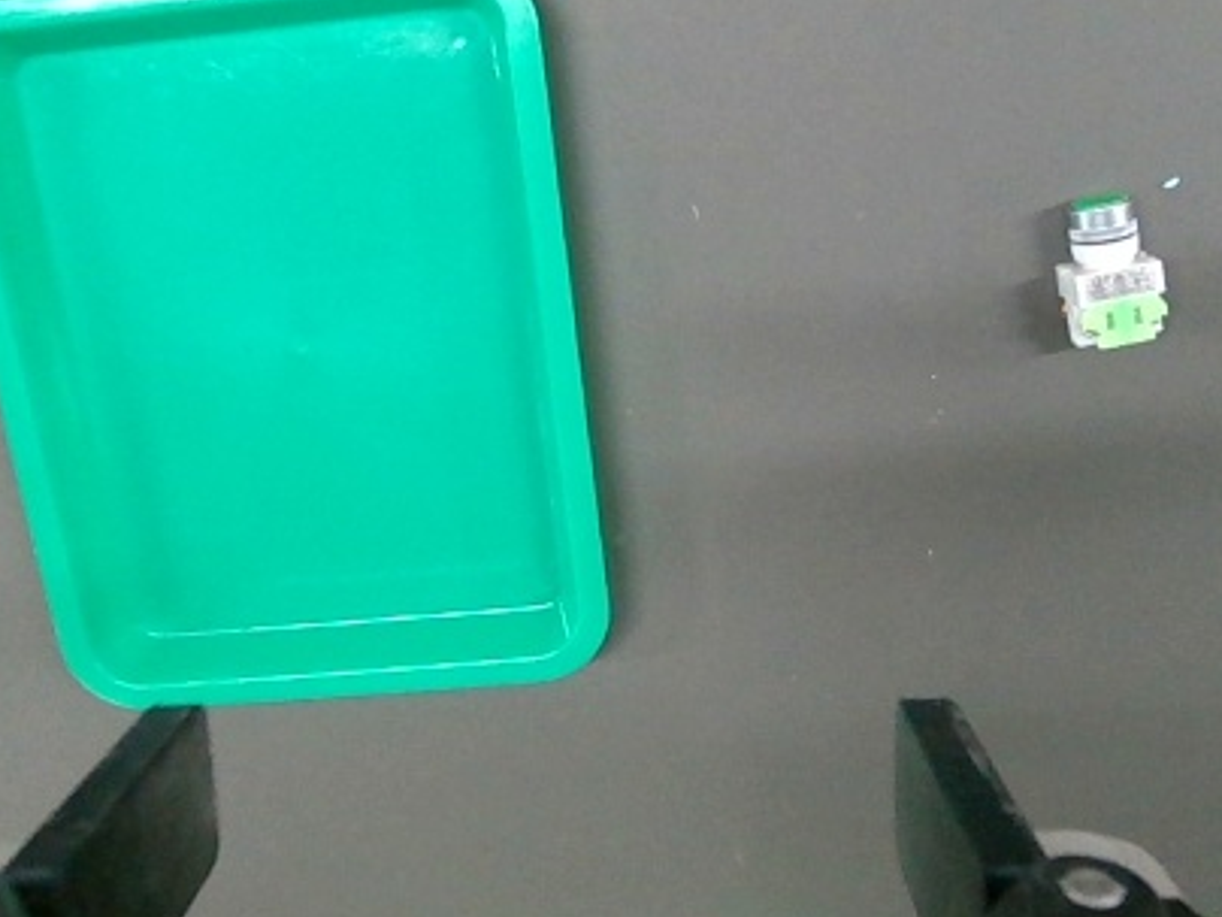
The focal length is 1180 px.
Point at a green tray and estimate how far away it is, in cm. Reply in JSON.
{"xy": [276, 325], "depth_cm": 53.9}
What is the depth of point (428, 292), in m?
0.532
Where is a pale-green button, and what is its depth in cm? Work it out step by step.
Location: (1111, 273)
Edges: (1094, 201), (1123, 346)
Size in the image = √((1123 - 1094)² + (346 - 201)²) = 148 px
Physical size ≈ 6.3 cm
Depth = focal length × physical size / size in the image = 1180 × 6.3 / 148 = 50.2 cm
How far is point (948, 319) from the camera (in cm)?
52.8
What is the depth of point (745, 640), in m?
0.570
